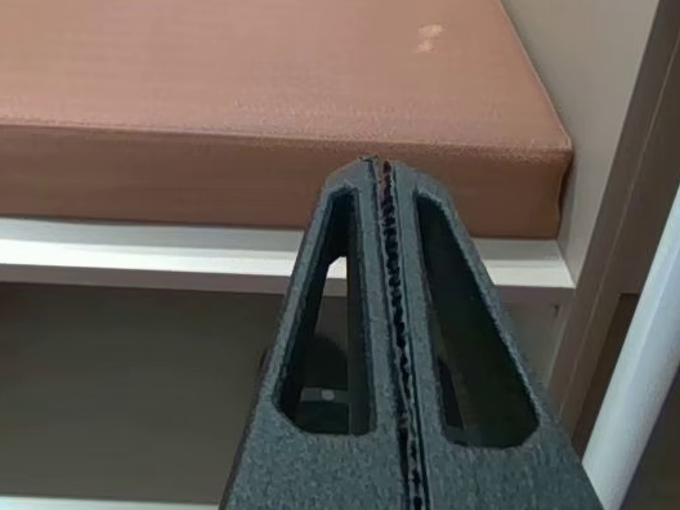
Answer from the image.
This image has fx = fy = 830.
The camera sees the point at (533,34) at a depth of 75.0cm.
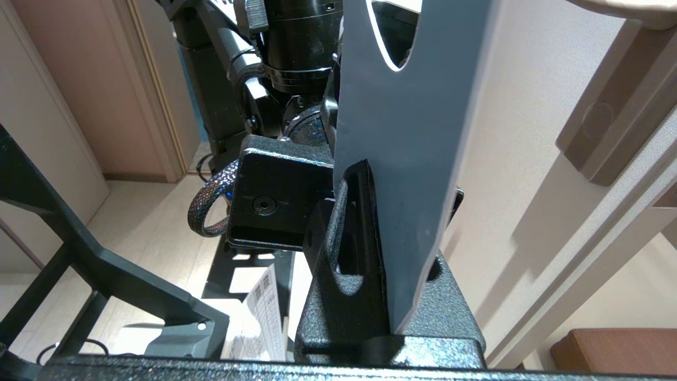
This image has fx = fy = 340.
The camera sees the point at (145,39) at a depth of 126.5cm.
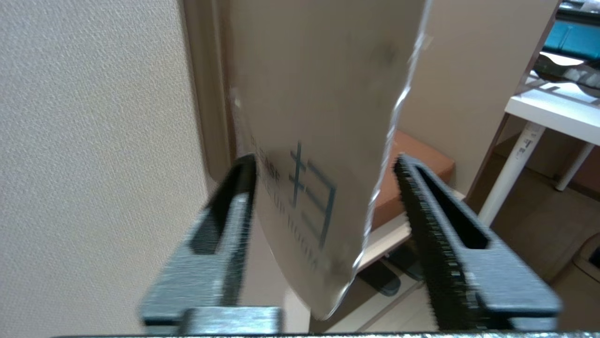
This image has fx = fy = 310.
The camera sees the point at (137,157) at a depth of 14.7cm.
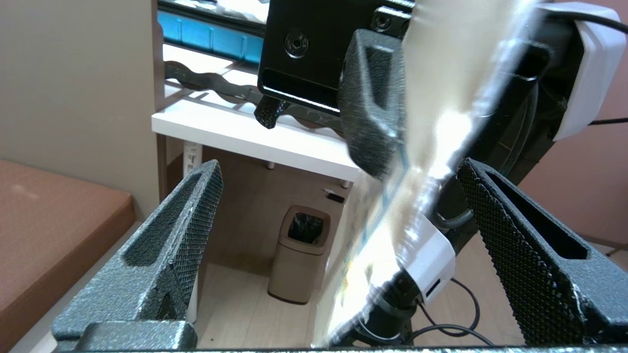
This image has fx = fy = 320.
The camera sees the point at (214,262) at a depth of 121.2cm.
